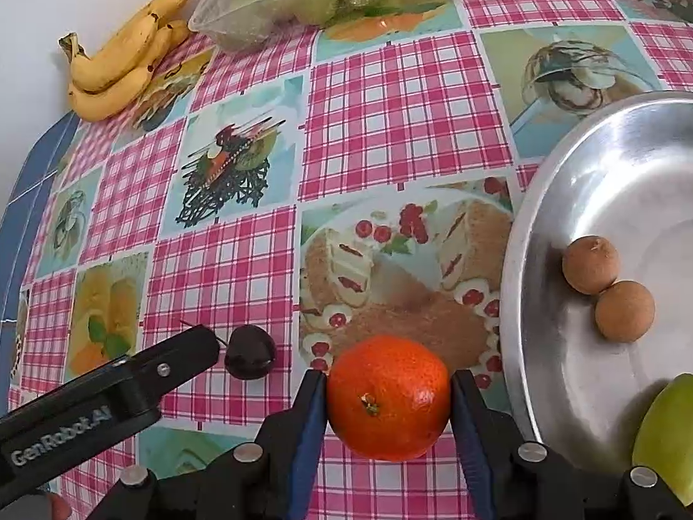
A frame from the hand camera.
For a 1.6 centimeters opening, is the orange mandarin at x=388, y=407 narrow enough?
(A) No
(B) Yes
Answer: A
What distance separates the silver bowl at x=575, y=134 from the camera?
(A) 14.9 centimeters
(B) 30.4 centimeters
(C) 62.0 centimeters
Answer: A
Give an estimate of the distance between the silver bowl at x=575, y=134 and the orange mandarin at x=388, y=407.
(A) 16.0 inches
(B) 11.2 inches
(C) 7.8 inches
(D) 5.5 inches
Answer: D
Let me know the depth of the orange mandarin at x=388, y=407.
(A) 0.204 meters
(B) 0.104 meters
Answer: B
